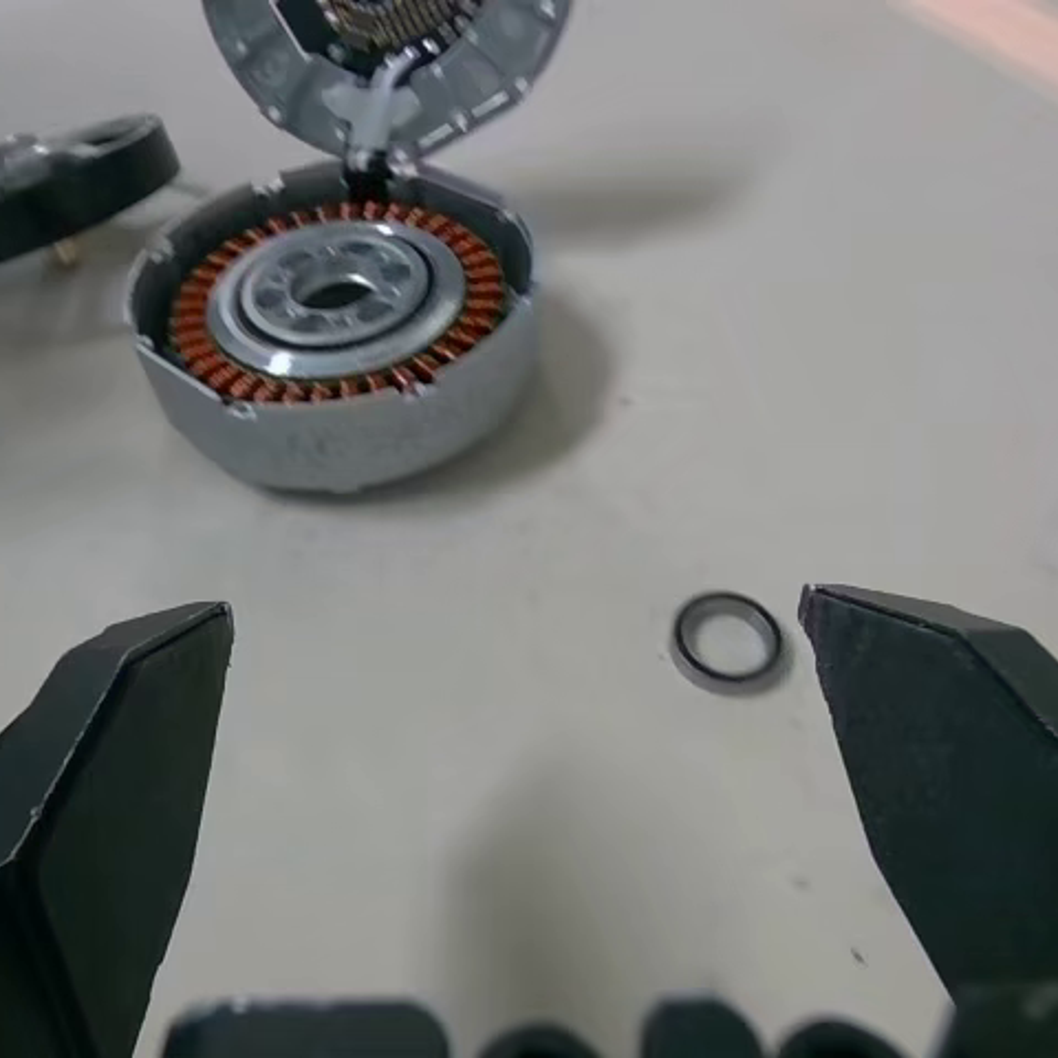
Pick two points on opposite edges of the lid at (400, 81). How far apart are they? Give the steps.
Physical size ≈ 7.4 cm
Edge pixels: (239, 81), (534, 81)
Size in the image = 534 − 239 = 295 px
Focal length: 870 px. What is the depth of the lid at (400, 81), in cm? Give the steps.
Depth = focal length × physical size / size in the image = 870 × 7.4 / 295 = 21.8 cm
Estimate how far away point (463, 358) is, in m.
0.177
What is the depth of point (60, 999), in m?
0.062
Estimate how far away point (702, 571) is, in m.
0.171
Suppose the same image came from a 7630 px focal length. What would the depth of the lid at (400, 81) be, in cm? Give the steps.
Depth = focal length × physical size / size in the image = 7630 × 7.4 / 295 = 191.4 cm
